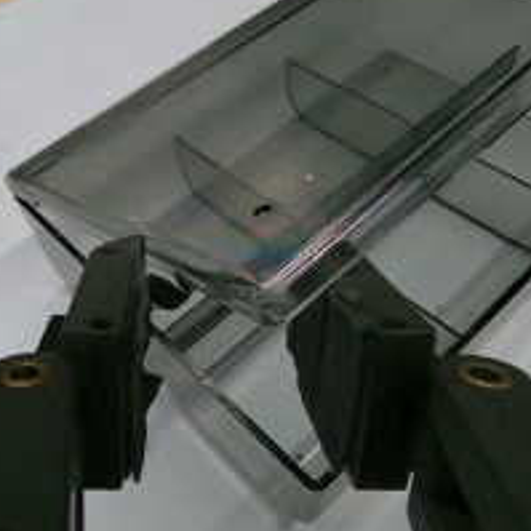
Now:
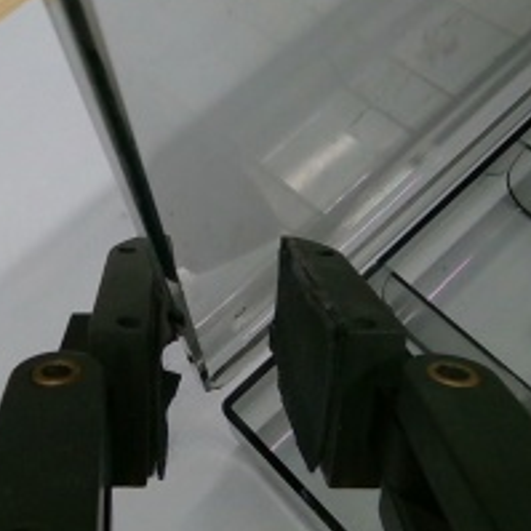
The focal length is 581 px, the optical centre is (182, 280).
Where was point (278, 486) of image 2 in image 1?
hidden
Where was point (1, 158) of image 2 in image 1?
out of view
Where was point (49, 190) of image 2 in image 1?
out of view
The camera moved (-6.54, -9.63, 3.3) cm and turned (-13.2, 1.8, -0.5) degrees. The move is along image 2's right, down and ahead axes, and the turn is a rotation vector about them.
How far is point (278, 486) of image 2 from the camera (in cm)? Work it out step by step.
Match in image 1: hidden, so can't triangulate
Estimated depth ≈ 16.6 cm
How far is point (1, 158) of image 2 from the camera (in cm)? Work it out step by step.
Match in image 1: out of view, so can't triangulate
Estimated depth ≈ 21.9 cm
